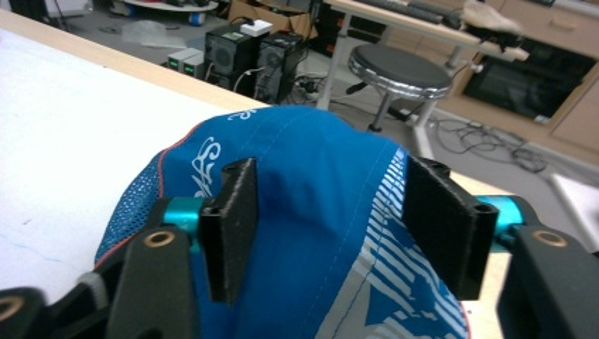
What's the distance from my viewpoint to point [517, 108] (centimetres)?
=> About 215.9 centimetres.
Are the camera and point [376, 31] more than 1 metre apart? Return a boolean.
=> True
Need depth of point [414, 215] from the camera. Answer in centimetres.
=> About 8.5 centimetres.
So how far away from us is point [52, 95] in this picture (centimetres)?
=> About 28.2 centimetres.
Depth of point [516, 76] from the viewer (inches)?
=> About 81.6 inches.
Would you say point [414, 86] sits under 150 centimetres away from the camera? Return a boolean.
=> True
